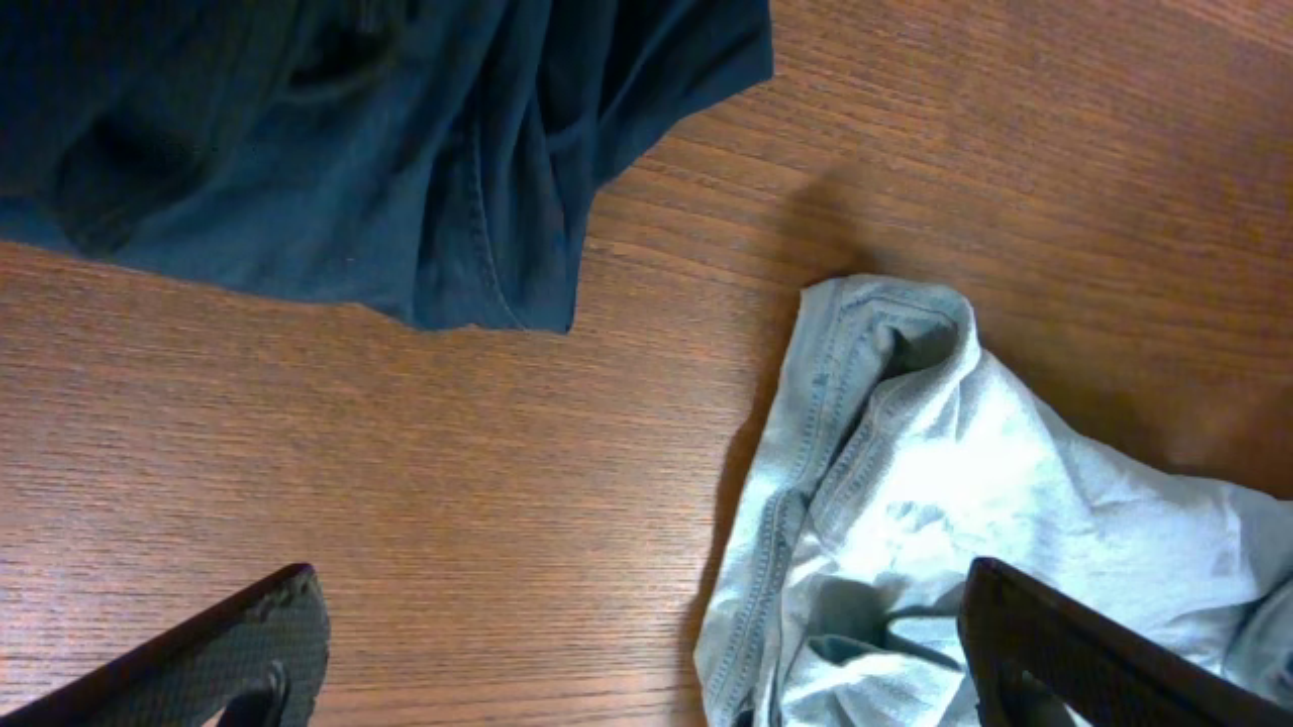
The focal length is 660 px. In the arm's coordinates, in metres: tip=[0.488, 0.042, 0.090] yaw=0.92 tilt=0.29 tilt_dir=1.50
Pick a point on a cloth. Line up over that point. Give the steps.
Cloth: pixel (922, 471)
Where the gripper would land: (561, 383)
Gap right in the picture ≈ 0.099 m
Gap up in the picture ≈ -0.024 m
Picture right, in the arm's axes = (cos(yaw), sin(yaw)) = (cos(0.92), sin(0.92)) = (0.606, 0.796)
Picture up, in the arm's axes = (-sin(yaw), cos(yaw)) = (-0.796, 0.606)
Move = gap right · picture right + gap up · picture up = 0.099 · (0.606, 0.796) + (-0.024) · (-0.796, 0.606) = (0.079, 0.064) m
New position = tip + move = (0.488, 0.042) + (0.079, 0.064) = (0.567, 0.106) m
Length of the move = √(0.079² + 0.064²) = 0.102 m
Already lined up (within 0.02 m)? 0.102 ≥ 0.02, so no
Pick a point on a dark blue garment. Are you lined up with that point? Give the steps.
Dark blue garment: pixel (396, 194)
Where the gripper would land: (561, 383)
Gap right in the picture ≈ -0.035 m
Gap up in the picture ≈ 0.054 m
Picture right, in the arm's axes = (cos(yaw), sin(yaw)) = (cos(0.92), sin(0.92)) = (0.606, 0.796)
Picture up, in the arm's axes = (-sin(yaw), cos(yaw)) = (-0.796, 0.606)
Move = gap right · picture right + gap up · picture up = -0.035 · (0.606, 0.796) + 0.054 · (-0.796, 0.606) = (-0.064, 0.005) m
New position = tip + move = (0.488, 0.042) + (-0.064, 0.005) = (0.424, 0.047) m
Length of the move = √((-0.064)² + 0.005²) = 0.064 m
Lined up (within 0.02 m)? 0.064 ≥ 0.02, so no
